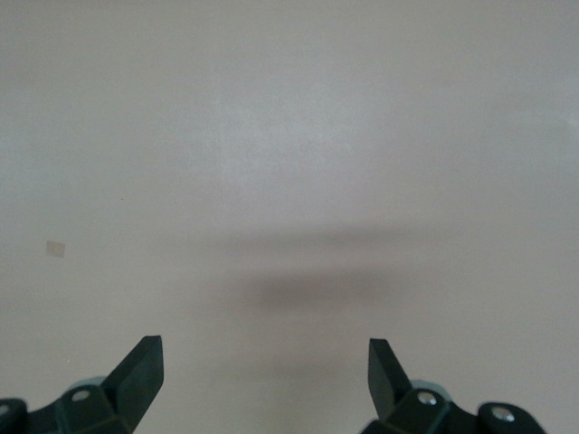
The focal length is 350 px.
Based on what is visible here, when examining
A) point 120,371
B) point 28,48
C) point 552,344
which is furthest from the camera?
point 552,344

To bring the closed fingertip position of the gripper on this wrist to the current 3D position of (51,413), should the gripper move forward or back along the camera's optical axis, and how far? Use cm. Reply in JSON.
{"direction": "back", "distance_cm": 6.2}

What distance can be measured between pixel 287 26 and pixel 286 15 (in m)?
0.016

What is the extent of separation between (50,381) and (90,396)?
636 millimetres

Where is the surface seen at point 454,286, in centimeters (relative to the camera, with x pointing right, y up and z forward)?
(26.6, -11.1, 57.0)

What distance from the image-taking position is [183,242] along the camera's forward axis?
0.565 m

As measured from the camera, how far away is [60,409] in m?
0.098

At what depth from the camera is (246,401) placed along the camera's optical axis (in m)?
0.592

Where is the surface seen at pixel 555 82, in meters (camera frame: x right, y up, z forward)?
(0.408, 0.210, 0.536)

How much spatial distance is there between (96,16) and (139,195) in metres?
0.279

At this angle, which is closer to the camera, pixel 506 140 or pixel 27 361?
pixel 506 140

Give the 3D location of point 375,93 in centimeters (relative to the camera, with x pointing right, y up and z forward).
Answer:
(13.0, 19.3, 53.9)

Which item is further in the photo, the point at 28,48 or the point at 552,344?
the point at 552,344

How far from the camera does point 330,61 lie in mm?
534

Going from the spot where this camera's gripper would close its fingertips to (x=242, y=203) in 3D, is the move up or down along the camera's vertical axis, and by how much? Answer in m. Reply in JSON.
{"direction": "up", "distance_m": 0.083}

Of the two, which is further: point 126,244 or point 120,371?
point 126,244

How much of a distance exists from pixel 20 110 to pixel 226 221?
1.202 ft

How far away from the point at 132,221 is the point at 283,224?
243 millimetres

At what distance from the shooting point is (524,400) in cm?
58.9

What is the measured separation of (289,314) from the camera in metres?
0.576

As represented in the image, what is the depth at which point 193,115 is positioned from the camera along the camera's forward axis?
544mm

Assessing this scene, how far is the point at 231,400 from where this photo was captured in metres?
0.592

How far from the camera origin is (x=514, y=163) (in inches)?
21.61

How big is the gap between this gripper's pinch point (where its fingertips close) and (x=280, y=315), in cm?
42.4

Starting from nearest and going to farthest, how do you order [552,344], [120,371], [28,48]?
1. [120,371]
2. [28,48]
3. [552,344]

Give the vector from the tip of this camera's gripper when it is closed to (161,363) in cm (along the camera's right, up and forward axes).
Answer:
(-4.8, -0.6, -0.6)

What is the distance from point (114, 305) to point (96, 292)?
0.036 metres
